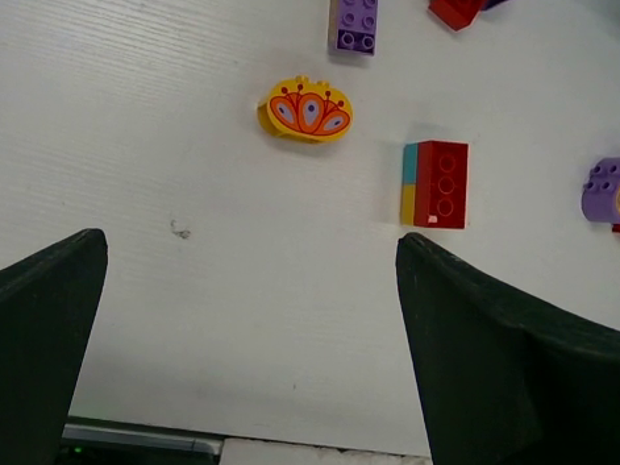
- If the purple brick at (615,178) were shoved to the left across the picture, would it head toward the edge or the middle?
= the middle
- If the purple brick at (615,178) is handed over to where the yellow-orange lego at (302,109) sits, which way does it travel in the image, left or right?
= left
